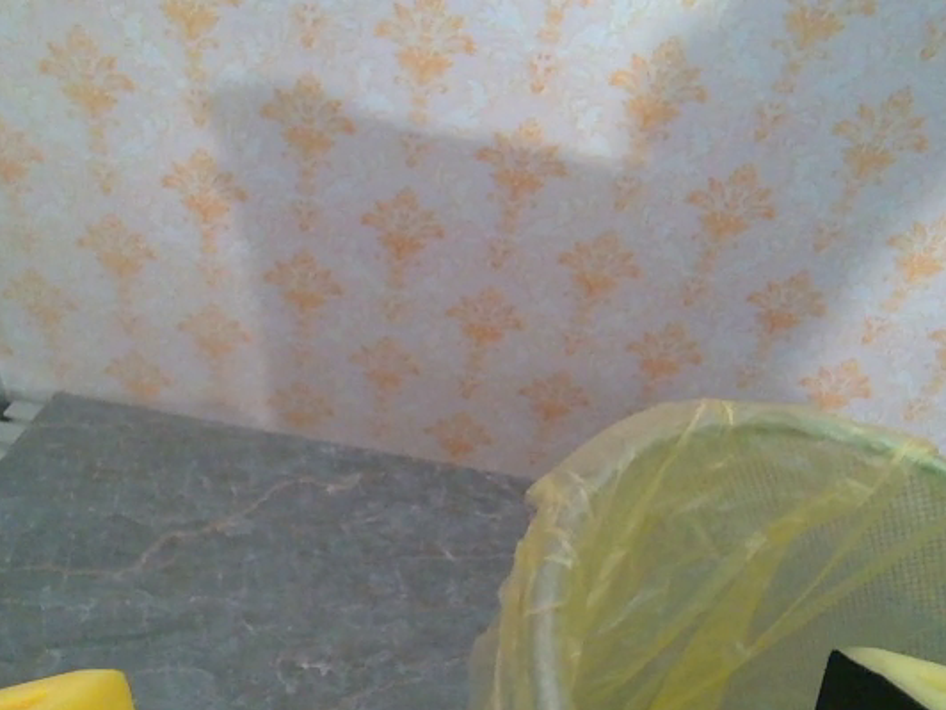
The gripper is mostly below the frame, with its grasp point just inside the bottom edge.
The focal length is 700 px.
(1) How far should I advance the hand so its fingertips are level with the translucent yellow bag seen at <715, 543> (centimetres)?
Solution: 21.9 cm
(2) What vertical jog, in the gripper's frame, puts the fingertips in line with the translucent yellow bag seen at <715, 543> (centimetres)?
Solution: down 12.9 cm
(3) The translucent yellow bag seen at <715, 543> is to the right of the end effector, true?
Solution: yes
